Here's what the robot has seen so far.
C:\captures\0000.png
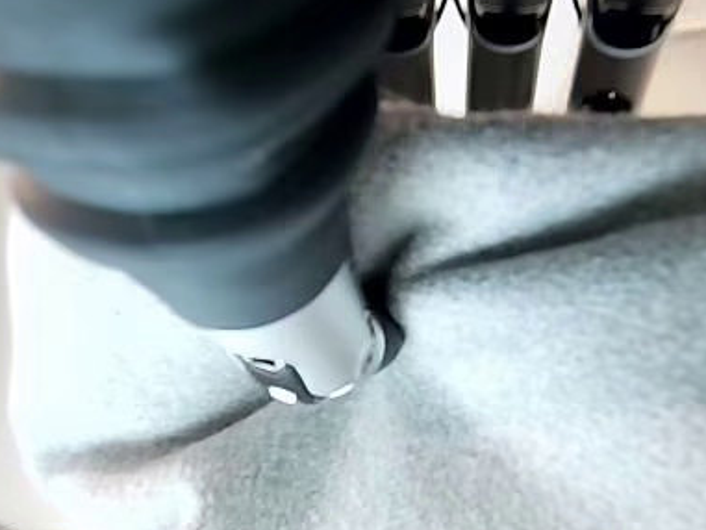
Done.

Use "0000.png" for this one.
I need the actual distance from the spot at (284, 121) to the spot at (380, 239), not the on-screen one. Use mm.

43 millimetres

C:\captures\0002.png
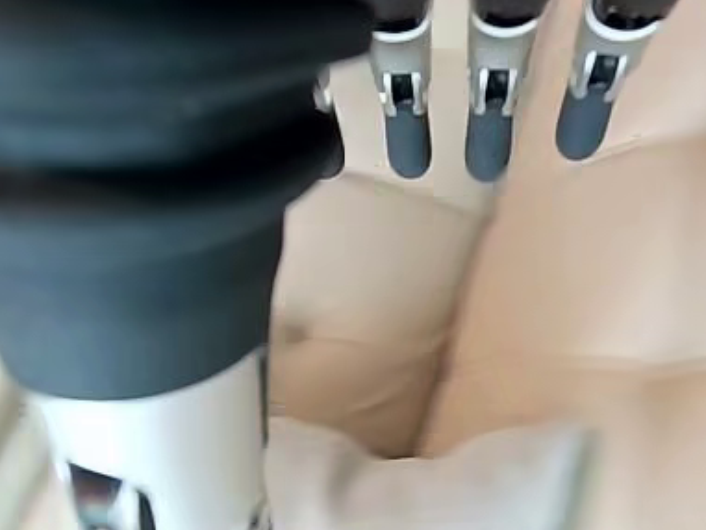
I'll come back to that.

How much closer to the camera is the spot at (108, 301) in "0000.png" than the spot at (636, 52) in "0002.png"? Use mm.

32 millimetres

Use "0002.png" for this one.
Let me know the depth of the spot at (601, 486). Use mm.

366 millimetres

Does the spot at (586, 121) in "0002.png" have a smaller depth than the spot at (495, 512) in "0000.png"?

No

